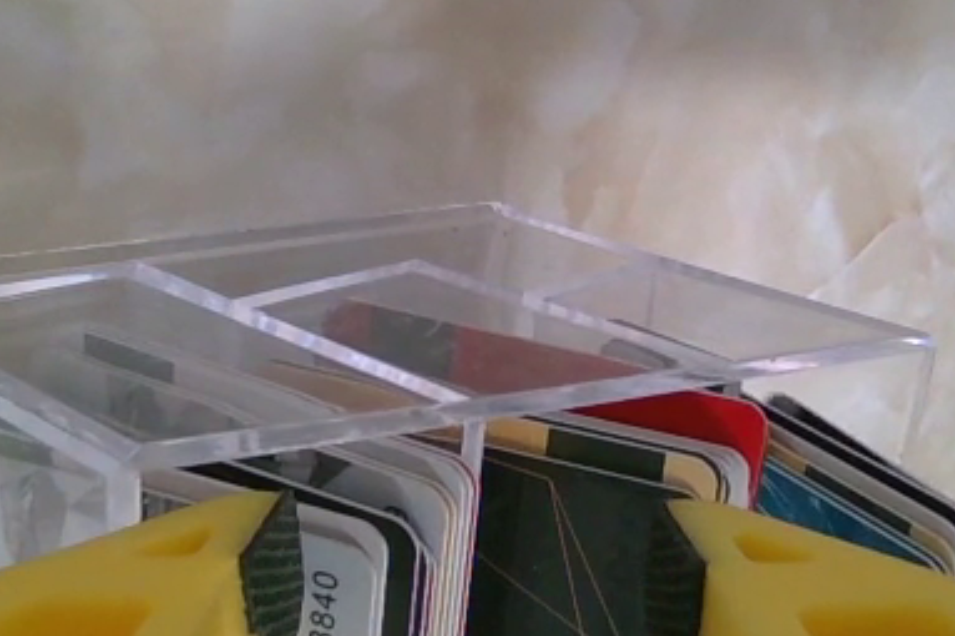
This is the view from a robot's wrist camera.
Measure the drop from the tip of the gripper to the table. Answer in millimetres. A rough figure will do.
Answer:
57 millimeters.
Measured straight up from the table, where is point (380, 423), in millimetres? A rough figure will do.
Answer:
49 millimeters.
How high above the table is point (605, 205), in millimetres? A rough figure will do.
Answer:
0 millimeters.
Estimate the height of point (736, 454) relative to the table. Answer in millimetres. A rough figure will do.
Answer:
64 millimeters.
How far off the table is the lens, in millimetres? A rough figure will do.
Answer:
119 millimeters.
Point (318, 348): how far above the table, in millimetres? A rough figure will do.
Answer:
30 millimeters.
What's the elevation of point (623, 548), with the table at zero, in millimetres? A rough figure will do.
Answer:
59 millimeters.
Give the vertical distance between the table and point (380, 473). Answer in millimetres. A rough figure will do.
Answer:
50 millimeters.
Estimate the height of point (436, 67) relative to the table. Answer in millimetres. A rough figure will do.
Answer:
0 millimeters.
